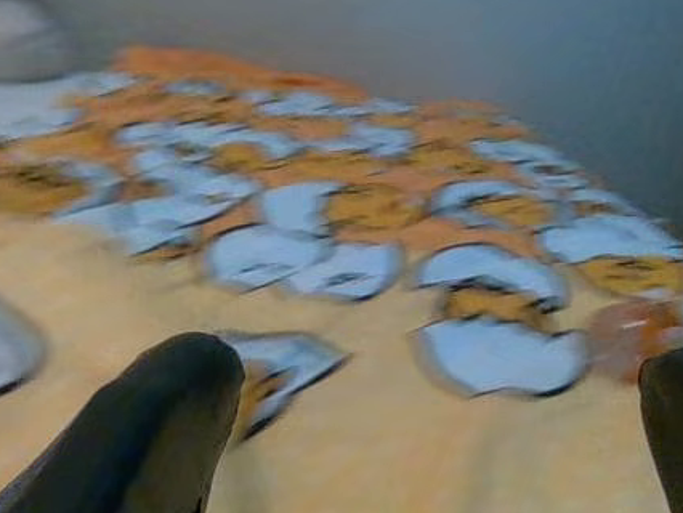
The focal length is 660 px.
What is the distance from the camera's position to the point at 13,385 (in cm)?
32.3

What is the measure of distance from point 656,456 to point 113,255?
0.39 m

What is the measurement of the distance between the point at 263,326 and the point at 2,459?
202 mm

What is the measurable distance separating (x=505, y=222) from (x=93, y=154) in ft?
1.62

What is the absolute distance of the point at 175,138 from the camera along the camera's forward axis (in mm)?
914

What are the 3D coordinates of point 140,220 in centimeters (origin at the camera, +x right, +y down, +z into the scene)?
(-18.9, -3.3, 63.1)

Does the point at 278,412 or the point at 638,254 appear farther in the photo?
the point at 638,254

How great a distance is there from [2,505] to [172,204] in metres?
0.64

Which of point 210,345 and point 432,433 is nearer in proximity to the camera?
point 210,345

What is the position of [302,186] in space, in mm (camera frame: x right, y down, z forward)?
(-45, -79, 774)

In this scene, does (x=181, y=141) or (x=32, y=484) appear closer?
(x=32, y=484)

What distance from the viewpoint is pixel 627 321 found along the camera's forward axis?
472 mm

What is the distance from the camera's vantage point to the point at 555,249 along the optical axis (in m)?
0.67

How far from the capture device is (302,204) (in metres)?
0.72

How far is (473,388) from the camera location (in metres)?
0.42

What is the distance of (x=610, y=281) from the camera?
23.96 inches

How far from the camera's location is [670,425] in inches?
3.56

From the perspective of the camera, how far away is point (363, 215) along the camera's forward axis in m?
0.71

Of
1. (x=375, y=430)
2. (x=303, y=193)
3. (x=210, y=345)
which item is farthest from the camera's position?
(x=303, y=193)

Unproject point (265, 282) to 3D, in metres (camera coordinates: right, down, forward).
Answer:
(-0.062, 0.023, 0.541)

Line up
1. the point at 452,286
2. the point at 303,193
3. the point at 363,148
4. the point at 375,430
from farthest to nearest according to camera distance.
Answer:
the point at 363,148
the point at 303,193
the point at 452,286
the point at 375,430

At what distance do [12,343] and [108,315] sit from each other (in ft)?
0.16

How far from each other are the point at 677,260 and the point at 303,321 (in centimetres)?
44.5
